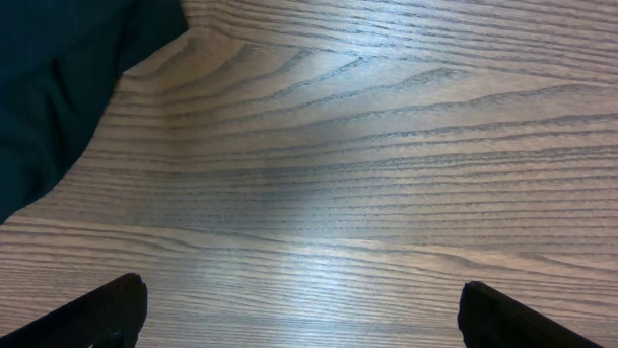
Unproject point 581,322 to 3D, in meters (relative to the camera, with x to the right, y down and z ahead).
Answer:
(0.222, 0.121, 0.268)

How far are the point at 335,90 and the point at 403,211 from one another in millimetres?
94

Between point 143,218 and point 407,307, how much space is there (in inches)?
8.00

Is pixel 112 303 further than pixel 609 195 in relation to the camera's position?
No

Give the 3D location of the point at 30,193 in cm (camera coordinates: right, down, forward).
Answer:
(-16.4, 1.1, 19.1)

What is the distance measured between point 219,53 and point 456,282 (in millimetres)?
228

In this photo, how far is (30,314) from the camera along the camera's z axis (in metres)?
0.238

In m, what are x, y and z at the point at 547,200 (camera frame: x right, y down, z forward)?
(0.164, 0.018, 0.227)

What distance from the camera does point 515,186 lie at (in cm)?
22.2

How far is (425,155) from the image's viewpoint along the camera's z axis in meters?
0.211

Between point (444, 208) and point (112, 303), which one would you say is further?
point (444, 208)

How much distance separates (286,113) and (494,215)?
16.0cm

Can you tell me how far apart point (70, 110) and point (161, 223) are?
86 mm

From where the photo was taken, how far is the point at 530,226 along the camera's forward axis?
0.766 ft

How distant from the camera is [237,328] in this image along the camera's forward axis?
0.252m

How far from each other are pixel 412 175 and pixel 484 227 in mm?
69

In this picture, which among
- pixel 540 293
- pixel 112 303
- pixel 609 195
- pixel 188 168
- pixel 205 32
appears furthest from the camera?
pixel 540 293

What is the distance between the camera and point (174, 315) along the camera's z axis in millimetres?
245

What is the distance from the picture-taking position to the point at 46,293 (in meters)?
0.233

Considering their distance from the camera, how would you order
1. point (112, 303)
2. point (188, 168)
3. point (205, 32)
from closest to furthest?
1. point (112, 303)
2. point (205, 32)
3. point (188, 168)

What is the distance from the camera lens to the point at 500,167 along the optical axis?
216 millimetres

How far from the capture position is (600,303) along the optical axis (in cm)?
26.1
